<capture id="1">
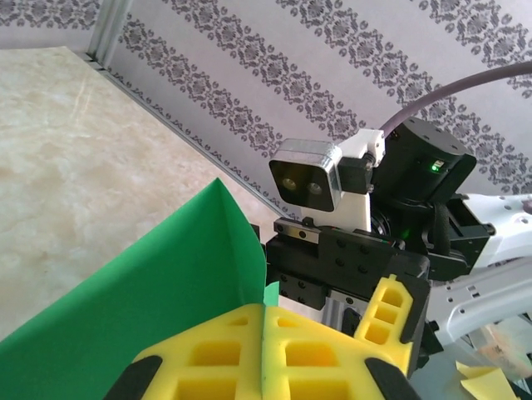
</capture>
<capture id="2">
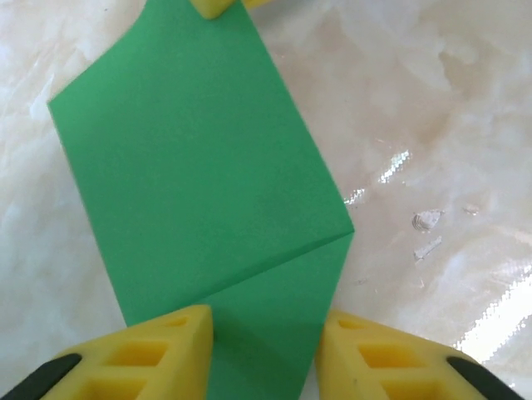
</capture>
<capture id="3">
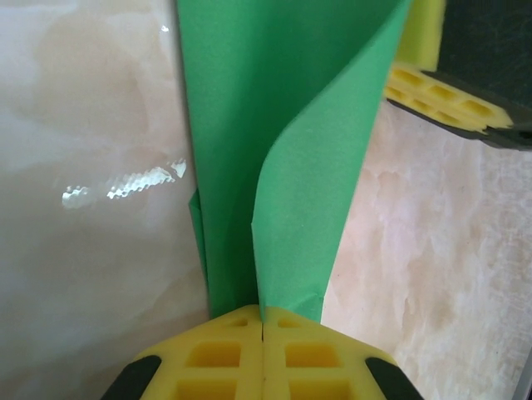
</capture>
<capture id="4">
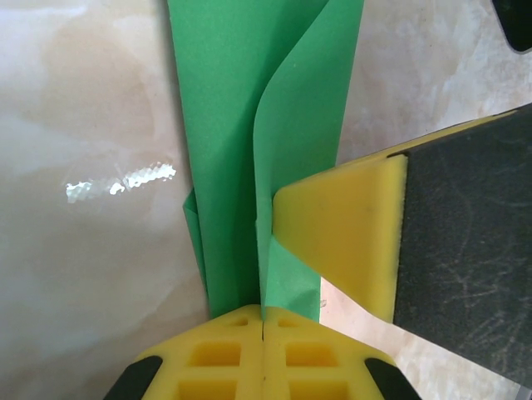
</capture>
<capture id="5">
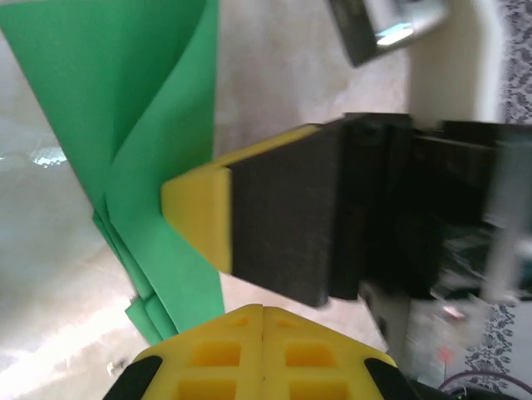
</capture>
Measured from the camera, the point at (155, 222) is 13 cm away.
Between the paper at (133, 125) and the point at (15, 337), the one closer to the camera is the point at (15, 337).
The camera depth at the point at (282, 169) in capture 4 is 10 cm.
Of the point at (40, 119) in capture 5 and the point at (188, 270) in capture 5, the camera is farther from the point at (188, 270) in capture 5.
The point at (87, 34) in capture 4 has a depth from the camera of 7 cm.
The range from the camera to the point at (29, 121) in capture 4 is 6 cm.
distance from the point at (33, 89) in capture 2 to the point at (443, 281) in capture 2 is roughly 19 cm
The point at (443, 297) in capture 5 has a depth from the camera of 8 cm.
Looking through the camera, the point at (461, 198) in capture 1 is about 31 cm away.
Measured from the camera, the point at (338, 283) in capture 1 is 22 cm away.
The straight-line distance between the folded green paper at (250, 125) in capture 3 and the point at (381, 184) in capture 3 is 8 cm.
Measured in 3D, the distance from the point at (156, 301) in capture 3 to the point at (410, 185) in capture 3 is 13 cm.
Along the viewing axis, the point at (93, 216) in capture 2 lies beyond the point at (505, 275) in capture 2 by 3 cm.
